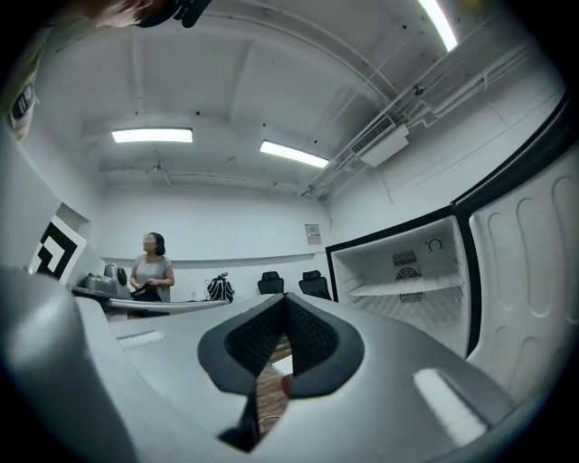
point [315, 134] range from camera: 223.3 cm
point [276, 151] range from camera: 183.8 cm
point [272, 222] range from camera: 310.4 cm
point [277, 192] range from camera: 341.3 cm
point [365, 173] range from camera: 275.8 cm
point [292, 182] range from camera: 313.6 cm
